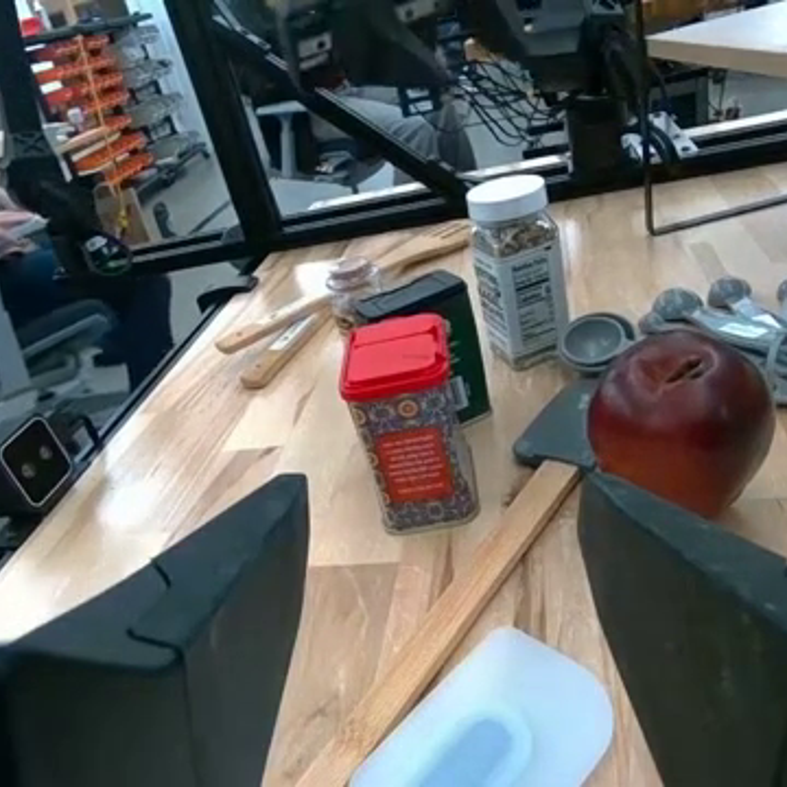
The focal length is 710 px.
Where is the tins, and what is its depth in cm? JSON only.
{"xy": [407, 416], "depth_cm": 30.0}
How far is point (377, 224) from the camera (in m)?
0.767
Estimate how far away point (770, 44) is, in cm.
39.5
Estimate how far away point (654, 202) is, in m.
0.638
